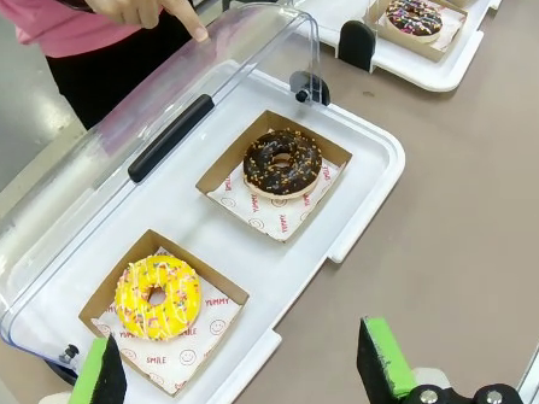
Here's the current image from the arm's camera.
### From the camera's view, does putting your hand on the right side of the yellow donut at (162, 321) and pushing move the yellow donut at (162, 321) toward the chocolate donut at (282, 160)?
no

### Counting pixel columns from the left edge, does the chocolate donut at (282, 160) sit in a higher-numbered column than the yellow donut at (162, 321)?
yes

